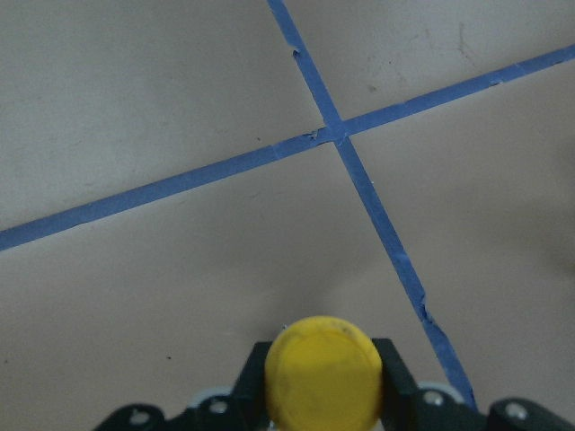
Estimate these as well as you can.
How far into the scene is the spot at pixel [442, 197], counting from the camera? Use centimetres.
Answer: 23.9
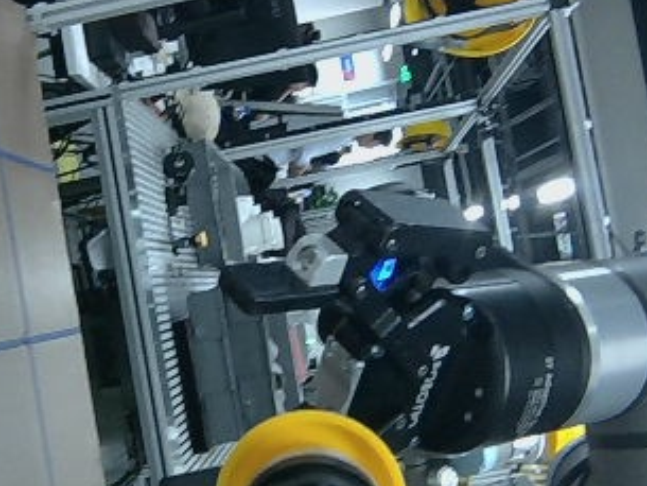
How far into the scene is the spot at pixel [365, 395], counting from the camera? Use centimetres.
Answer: 36.4
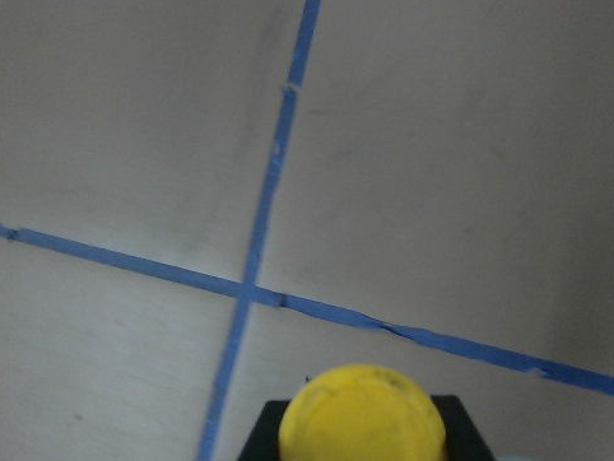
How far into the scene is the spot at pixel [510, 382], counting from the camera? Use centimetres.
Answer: 33.2
